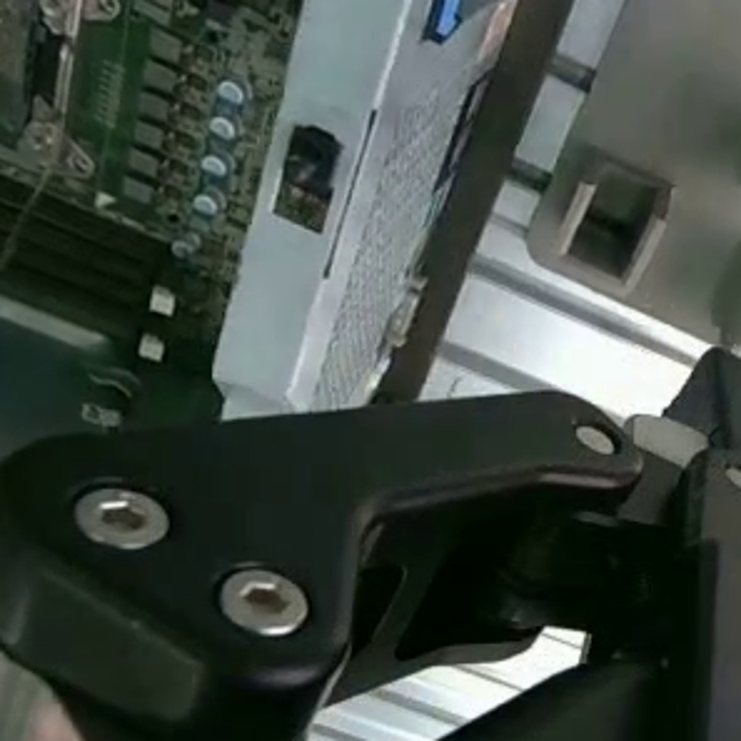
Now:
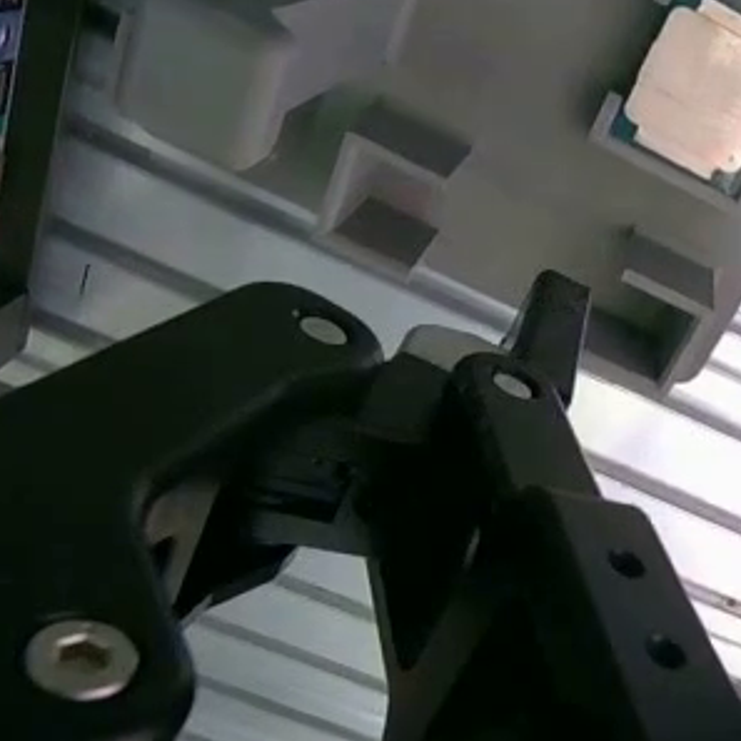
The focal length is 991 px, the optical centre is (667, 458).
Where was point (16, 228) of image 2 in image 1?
[415, 352]
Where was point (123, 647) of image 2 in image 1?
on the gripper
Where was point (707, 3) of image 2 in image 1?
out of view
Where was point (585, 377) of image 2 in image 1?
out of view
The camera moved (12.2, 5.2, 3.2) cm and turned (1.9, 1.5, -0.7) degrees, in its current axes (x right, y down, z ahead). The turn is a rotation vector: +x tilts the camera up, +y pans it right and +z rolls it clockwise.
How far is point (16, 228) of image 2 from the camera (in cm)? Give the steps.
In image 1: (415, 352)
Lens distortion: too large to triangulate
Estimated depth ≈ 34.0 cm
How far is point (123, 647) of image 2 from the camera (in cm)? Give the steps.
In image 1: it moves with the camera, so can't triangulate
Estimated depth ≈ 6.2 cm
